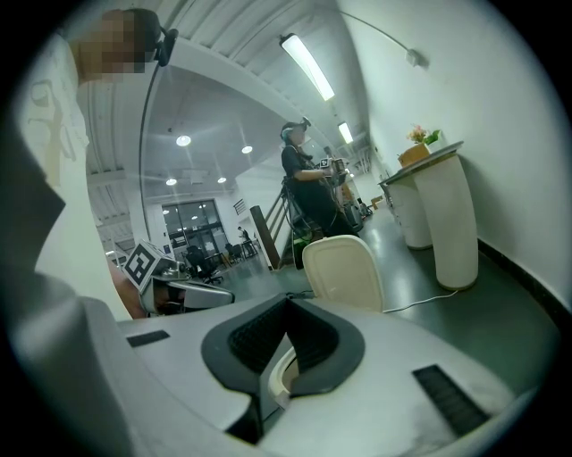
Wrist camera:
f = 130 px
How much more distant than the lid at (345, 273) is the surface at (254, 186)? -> about 2.76 metres
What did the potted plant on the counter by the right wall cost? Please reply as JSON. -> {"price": null, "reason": "The photo doesn't show what the plant cost."}
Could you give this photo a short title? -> Gripper's fisheye view of a workspace
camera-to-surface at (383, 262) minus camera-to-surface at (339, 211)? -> about 0.26 metres
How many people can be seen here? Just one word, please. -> Two
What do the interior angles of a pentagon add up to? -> The interior angles of a simple pentagon add up to 540 degrees.
